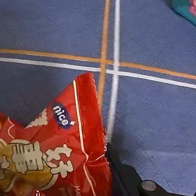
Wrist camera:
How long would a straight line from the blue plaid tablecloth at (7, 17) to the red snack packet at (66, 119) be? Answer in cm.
approx 12.3cm
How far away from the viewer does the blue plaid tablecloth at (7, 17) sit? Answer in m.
I'd say 0.156m.
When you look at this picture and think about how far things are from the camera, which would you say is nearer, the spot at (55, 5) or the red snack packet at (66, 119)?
The nearer one is the red snack packet at (66, 119).
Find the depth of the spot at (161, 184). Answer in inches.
That's 4.9in.
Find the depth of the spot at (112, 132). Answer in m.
0.132m.
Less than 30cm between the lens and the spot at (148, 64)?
yes
